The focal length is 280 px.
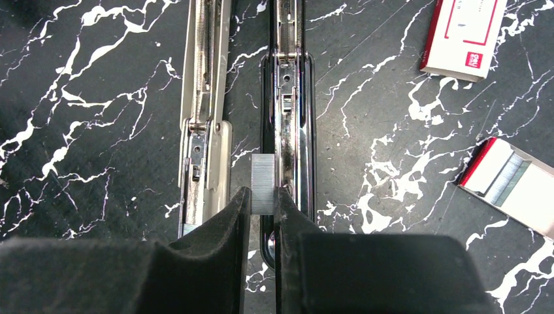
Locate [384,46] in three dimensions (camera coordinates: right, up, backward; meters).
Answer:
(0.075, 0.080, -0.197)

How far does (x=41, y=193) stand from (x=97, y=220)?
52mm

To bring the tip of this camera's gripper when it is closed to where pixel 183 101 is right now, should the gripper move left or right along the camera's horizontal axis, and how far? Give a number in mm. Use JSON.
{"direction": "left", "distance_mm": 54}

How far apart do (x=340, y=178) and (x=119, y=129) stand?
0.172 metres

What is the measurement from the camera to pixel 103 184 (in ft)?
0.723

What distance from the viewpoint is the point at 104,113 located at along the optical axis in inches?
8.59

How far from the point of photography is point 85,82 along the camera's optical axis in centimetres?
21.9

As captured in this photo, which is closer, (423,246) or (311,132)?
(423,246)

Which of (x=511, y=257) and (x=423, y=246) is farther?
(x=511, y=257)

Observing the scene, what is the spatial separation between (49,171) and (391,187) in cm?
26.5

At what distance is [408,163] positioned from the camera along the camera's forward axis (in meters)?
0.198

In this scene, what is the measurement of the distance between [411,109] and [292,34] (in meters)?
0.097

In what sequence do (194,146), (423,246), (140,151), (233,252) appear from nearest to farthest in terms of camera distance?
(423,246), (233,252), (194,146), (140,151)

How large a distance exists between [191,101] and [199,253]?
0.464ft

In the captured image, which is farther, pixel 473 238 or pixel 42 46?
pixel 42 46

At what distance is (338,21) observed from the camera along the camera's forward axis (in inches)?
7.86

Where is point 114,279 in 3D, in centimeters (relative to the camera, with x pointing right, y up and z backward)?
(-1.8, -1.3, -3.1)

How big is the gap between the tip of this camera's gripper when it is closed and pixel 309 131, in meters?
0.058

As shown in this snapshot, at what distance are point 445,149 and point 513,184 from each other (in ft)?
0.151

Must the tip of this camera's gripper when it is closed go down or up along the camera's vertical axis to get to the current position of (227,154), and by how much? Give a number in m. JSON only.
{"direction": "up", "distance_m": 0.021}

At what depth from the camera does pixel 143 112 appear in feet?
0.706

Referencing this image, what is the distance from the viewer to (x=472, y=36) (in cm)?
18.2

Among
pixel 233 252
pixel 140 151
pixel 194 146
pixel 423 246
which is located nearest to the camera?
pixel 423 246

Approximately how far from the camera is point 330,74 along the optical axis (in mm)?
201

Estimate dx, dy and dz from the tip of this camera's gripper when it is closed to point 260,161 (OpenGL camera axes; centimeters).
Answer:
(-0.1, 1.6, -0.8)

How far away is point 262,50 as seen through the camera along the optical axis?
0.206 metres

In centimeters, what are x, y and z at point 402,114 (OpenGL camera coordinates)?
(8.7, 3.2, -19.8)
